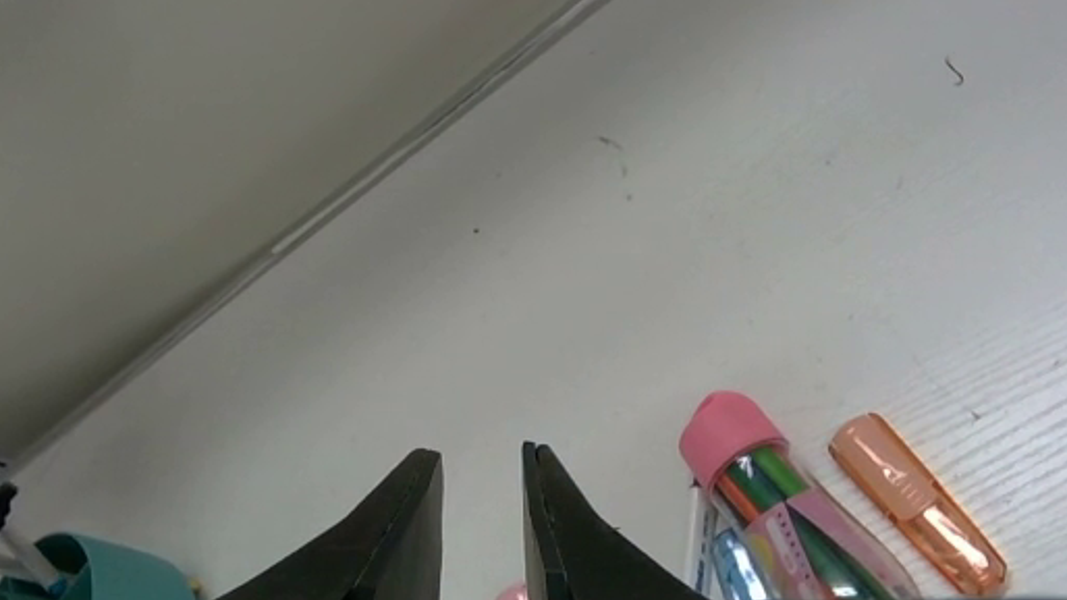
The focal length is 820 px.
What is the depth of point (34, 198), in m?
0.64
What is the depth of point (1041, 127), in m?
0.37
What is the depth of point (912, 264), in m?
0.38
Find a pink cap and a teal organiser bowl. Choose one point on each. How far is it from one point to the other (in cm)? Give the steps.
Pink cap: at (729, 424), depth ≈ 35.7 cm
Teal organiser bowl: at (121, 586), depth ≈ 49.8 cm
Offset across the image ≈ 35.1 cm
Depth offset = 49.8 - 35.7 = 14.1 cm
Total distance = √(offset across the image² + depth offset²) = √(35.1² + 14.1²) = 37.8 cm
